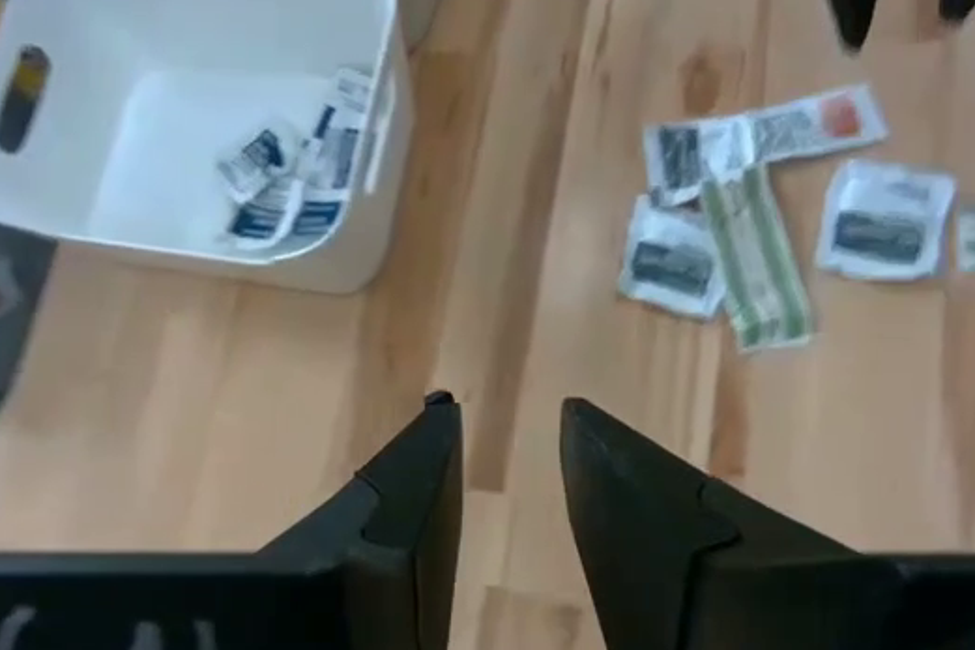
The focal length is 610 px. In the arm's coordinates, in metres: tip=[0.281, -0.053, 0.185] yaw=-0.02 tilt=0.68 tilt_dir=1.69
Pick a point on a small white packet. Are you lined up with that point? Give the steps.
Small white packet: pixel (889, 201)
Going straight down, the gripper lands at: (525, 489)
Gap right in the image ≈ 0.175 m
Gap up in the image ≈ 0.128 m
Image right, in the arm's axes = (cos(yaw), sin(yaw)) = (cos(-0.02), sin(-0.02)) = (1.000, -0.020)
Image up, in the arm's axes = (-sin(yaw), cos(yaw)) = (0.020, 1.000)
Move = gap right × image right + gap up × image up = 0.175 × (1.000, -0.020) + 0.128 × (0.020, 1.000) = (0.178, 0.124) m
Target = tip + move = (0.281, -0.053) + (0.178, 0.124) = (0.459, 0.071) m
Length of the move = √(0.178² + 0.124²) = 0.217 m
Lined up (within 0.02 m)? 0.217 ≥ 0.02, so no
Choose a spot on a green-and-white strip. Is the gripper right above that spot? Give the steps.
Green-and-white strip: pixel (768, 308)
Going straight down, the gripper lands at: (525, 489)
Gap right in the image ≈ 0.115 m
Gap up in the image ≈ 0.079 m
Image right, in the arm's axes = (cos(yaw), sin(yaw)) = (cos(-0.02), sin(-0.02)) = (1.000, -0.020)
Image up, in the arm's axes = (-sin(yaw), cos(yaw)) = (0.020, 1.000)
Move = gap right × image right + gap up × image up = 0.115 × (1.000, -0.020) + 0.079 × (0.020, 1.000) = (0.117, 0.077) m
Target = tip + move = (0.281, -0.053) + (0.117, 0.077) = (0.398, 0.024) m
Length of the move = √(0.117² + 0.077²) = 0.140 m
Lined up (within 0.02 m)? 0.140 ≥ 0.02, so no
